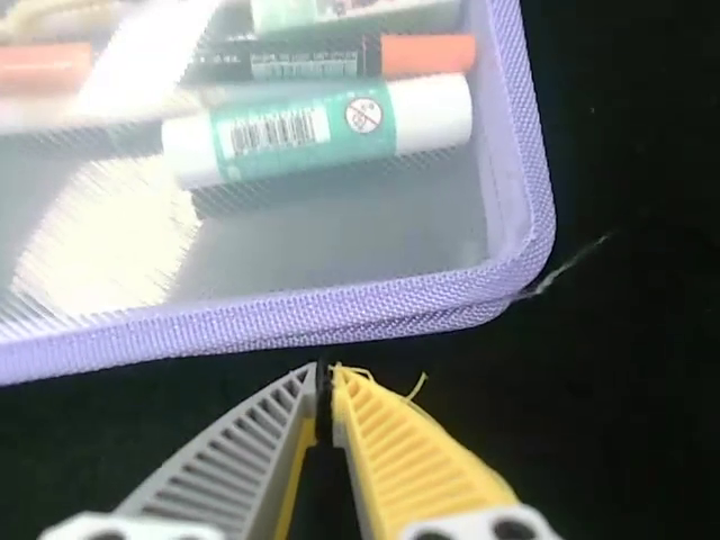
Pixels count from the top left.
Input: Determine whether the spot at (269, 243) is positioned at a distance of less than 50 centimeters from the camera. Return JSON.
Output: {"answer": true}
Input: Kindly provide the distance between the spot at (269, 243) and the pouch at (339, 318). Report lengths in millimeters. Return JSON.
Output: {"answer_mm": 50}
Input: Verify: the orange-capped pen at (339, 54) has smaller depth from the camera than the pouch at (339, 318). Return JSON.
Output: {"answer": false}
